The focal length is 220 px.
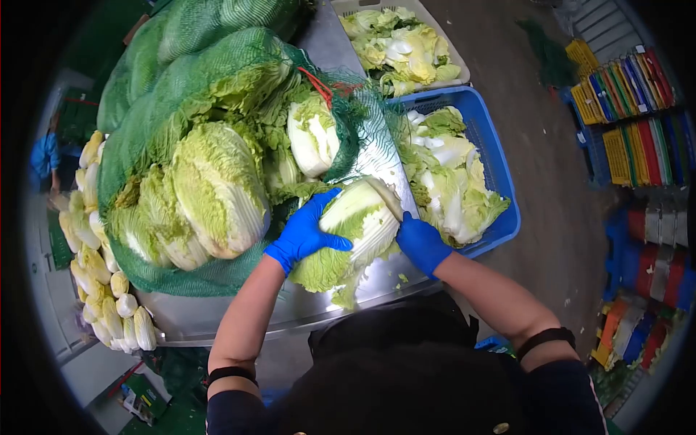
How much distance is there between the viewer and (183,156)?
0.24 metres

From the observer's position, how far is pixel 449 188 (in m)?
0.79

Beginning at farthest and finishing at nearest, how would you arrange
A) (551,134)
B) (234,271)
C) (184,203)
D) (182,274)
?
(551,134) > (234,271) > (182,274) > (184,203)

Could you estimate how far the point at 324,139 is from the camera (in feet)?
1.22

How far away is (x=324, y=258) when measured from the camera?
360 mm

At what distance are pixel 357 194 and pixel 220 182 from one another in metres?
0.22

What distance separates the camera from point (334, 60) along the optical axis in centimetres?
45.1

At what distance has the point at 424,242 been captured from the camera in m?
0.39

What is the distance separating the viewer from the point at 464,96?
2.455 ft

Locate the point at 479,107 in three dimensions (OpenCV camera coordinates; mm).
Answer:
(439, -441, 715)

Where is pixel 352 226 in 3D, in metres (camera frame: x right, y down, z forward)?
(-0.024, 0.010, 0.356)

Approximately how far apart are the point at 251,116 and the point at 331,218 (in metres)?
0.24

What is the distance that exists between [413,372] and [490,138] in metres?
0.84

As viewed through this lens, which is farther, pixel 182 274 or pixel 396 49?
pixel 396 49

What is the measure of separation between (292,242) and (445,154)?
702mm

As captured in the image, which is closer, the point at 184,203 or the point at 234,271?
the point at 184,203

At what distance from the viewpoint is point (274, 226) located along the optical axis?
0.43m

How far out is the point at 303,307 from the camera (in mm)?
491

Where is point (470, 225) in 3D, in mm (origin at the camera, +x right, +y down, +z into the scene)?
(389, 22, 775)

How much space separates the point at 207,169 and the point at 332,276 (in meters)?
0.26

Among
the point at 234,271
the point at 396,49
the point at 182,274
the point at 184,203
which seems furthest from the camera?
the point at 396,49

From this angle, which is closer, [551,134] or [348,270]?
[348,270]

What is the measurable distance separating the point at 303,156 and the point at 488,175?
776 millimetres
